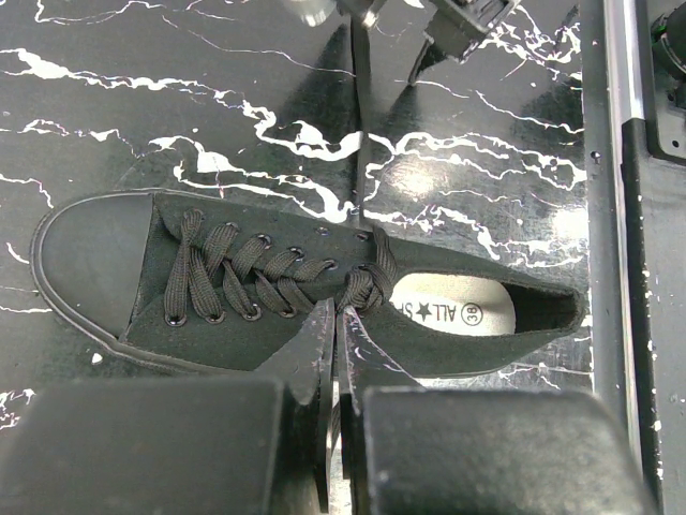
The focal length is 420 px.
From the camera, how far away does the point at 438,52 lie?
22.8 centimetres

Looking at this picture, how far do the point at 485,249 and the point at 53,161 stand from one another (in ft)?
0.846

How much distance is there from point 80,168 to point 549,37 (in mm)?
344

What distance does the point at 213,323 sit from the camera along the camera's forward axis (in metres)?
0.186

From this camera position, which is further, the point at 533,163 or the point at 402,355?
the point at 533,163

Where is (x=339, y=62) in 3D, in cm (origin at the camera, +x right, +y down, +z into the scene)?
(-0.4, -13.3, 27.8)

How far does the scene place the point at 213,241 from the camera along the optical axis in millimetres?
182

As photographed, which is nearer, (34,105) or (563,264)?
(34,105)

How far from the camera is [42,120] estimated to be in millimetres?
230

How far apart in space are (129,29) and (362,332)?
0.252 metres

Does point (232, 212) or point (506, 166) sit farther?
point (506, 166)

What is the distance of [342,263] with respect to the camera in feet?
0.607

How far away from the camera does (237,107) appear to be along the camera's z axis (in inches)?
10.07

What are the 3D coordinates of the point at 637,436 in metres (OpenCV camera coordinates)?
(0.188, 0.112, 0.265)

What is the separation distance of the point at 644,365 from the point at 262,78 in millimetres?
313

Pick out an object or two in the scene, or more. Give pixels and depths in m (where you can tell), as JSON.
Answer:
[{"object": "black sneaker", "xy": [97, 256], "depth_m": 0.180}, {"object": "metal rail", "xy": [616, 215], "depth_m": 0.309}, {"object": "bunched lace knot", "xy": [370, 288]}]

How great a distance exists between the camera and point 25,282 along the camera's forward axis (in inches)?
8.27

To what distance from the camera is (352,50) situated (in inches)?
11.13
